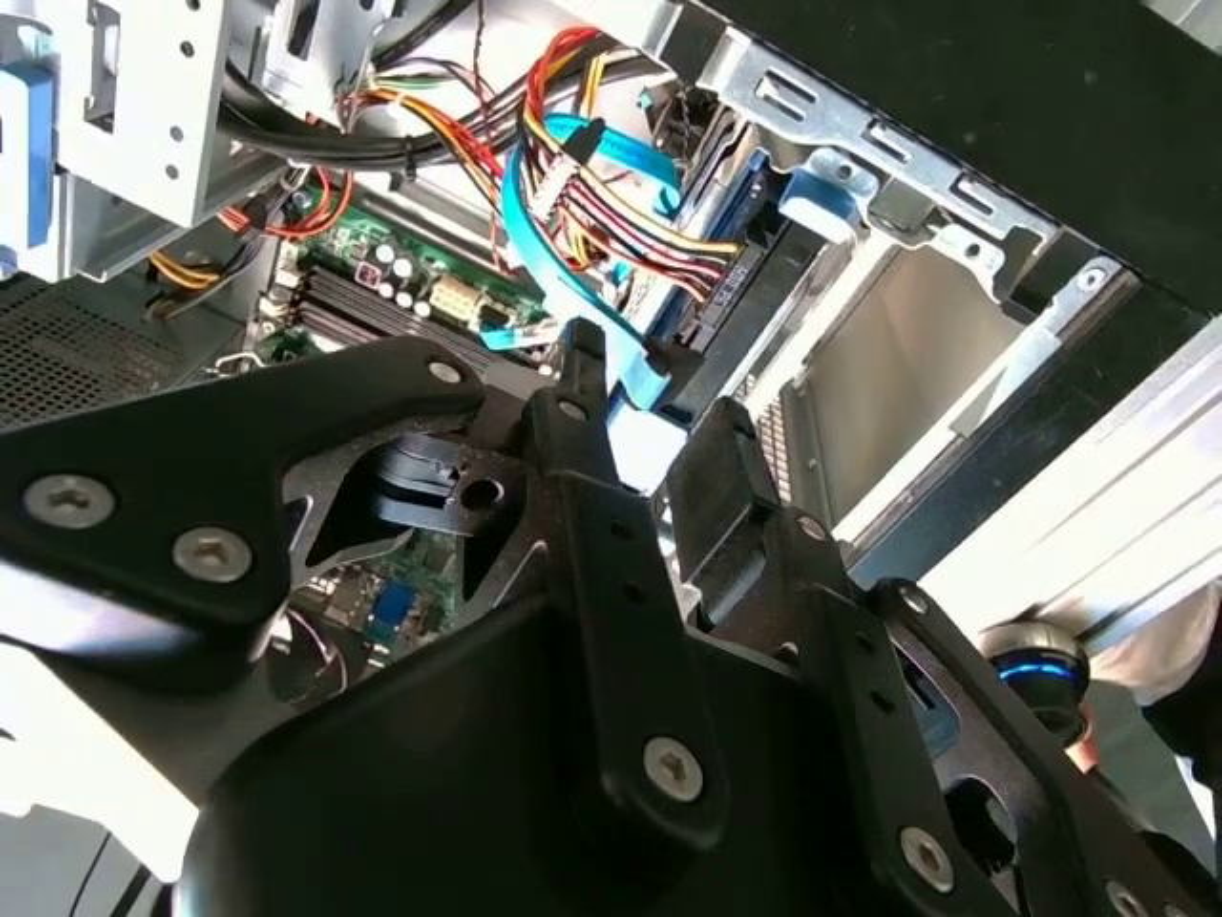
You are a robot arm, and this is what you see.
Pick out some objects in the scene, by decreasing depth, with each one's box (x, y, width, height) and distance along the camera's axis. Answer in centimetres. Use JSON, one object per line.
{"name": "green motherboard", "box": [363, 531, 93, 99], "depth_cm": 46.3}
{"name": "green motherboard", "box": [298, 189, 248, 142], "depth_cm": 34.6}
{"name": "black cable bundle", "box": [220, 38, 437, 136], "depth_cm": 23.2}

